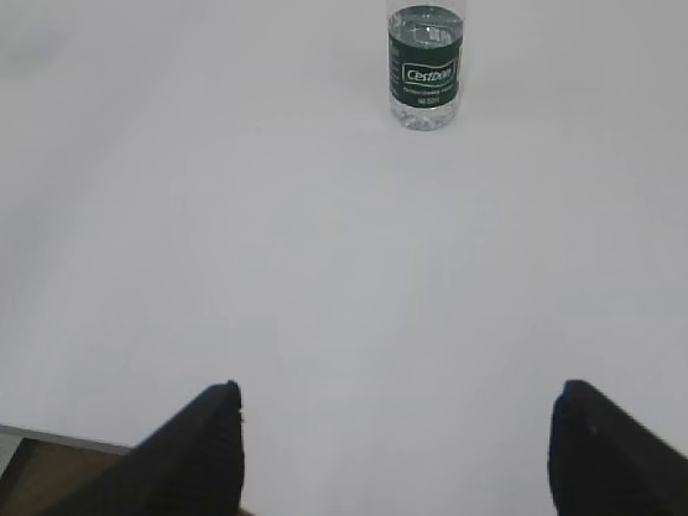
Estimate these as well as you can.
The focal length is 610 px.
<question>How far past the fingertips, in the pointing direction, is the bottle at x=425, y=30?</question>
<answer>The bottle at x=425, y=30 is 375 mm ahead.</answer>
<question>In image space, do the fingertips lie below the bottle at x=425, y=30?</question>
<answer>Yes.</answer>
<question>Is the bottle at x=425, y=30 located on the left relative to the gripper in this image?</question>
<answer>No.</answer>
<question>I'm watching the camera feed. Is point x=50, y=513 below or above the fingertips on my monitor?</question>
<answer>Point x=50, y=513 appears below the fingertips in the image.</answer>
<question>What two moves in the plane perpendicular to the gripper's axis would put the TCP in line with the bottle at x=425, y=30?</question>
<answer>Shift 31 mm to the right and 52 mm up.</answer>
